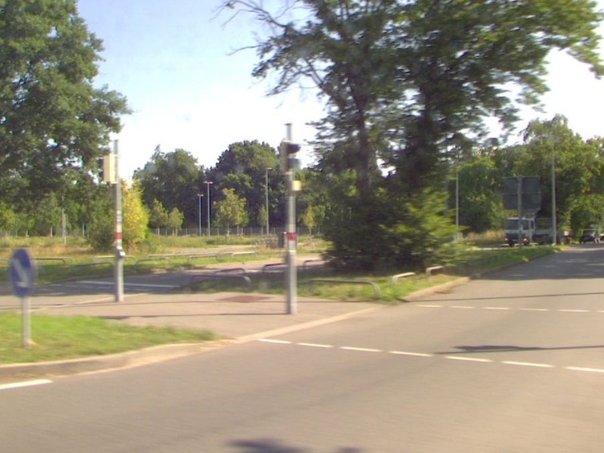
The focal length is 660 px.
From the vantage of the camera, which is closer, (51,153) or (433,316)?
(433,316)

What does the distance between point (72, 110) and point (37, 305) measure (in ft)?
84.9

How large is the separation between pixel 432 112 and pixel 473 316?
35.7 feet

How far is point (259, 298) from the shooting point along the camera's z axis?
15105 millimetres

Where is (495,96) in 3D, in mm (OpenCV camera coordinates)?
(6515, -4243, 23061)

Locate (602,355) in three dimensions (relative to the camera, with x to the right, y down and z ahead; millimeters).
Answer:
(3738, 1548, 8627)

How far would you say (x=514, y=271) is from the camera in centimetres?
2608

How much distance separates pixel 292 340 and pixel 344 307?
4.62 metres

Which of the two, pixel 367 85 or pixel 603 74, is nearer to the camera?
pixel 603 74

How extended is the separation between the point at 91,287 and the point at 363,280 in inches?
302

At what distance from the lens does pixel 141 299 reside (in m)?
14.7

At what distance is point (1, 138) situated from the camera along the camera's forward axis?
34978 millimetres

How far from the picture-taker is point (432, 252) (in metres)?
20.5

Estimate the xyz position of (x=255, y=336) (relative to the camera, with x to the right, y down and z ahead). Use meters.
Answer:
(-0.70, 1.58, 9.82)

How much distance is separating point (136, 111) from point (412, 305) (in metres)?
32.2

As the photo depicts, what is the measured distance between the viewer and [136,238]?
40146mm

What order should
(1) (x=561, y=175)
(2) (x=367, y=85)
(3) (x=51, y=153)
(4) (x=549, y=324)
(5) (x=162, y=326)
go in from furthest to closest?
(1) (x=561, y=175), (3) (x=51, y=153), (2) (x=367, y=85), (4) (x=549, y=324), (5) (x=162, y=326)

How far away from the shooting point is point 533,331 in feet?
34.4

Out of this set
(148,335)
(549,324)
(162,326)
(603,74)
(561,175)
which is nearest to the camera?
(148,335)

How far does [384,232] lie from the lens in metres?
20.4

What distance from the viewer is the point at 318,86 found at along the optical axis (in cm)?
2138

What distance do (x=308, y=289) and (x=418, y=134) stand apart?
771cm
